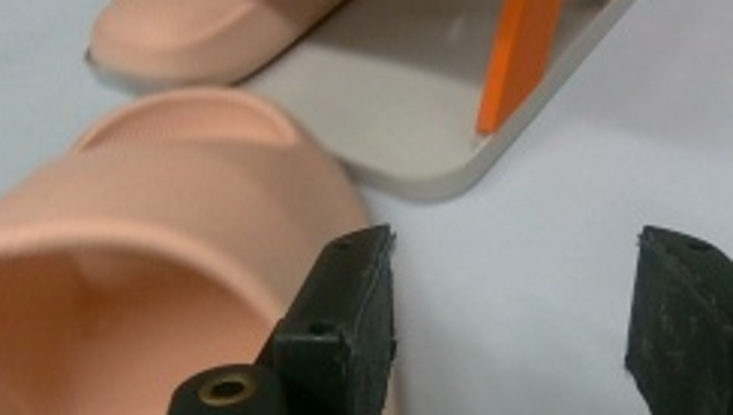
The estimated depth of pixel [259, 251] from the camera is 15.3 cm.
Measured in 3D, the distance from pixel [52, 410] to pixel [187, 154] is 8.2 cm.
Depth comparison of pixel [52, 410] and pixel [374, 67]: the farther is pixel [374, 67].
